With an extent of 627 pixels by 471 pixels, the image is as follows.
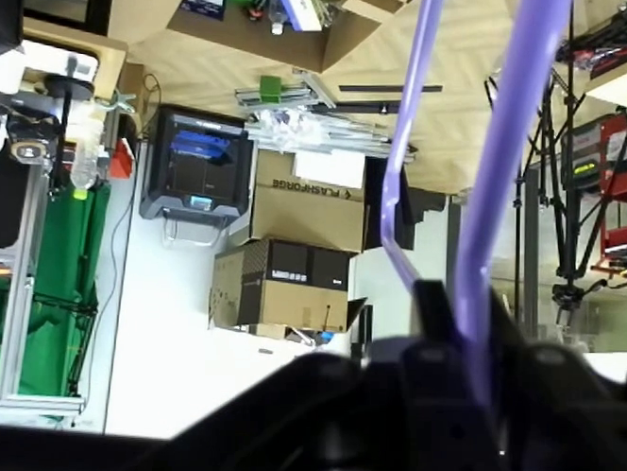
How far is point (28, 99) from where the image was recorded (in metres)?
1.634

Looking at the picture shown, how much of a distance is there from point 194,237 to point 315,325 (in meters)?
0.940

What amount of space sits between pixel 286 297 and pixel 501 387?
3.414m

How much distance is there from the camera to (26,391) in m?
3.397

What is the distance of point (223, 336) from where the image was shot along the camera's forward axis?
4.001 meters

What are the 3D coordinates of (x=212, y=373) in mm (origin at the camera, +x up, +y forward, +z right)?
(-783, 3940, -572)

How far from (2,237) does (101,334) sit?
1.427m

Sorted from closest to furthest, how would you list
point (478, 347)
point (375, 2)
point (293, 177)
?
point (478, 347) < point (375, 2) < point (293, 177)

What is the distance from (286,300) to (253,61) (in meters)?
1.196

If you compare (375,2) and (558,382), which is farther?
(375,2)

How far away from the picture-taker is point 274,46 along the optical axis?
230.8 cm

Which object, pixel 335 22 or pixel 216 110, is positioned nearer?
pixel 335 22

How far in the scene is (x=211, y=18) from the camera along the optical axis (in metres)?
2.239

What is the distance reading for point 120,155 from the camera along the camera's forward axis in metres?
3.284

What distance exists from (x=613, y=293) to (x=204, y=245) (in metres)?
2.213

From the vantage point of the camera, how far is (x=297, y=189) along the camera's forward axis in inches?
149.78

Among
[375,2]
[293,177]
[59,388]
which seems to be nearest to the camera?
[375,2]

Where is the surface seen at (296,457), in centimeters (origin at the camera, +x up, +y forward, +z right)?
(-3.5, 10.7, -0.3)

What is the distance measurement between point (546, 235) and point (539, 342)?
3194 mm

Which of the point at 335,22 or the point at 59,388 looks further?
the point at 59,388

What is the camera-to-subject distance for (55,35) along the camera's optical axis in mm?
1470

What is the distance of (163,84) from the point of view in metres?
3.449

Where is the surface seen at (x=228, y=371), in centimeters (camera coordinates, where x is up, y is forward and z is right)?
(-78.0, 397.8, -48.5)
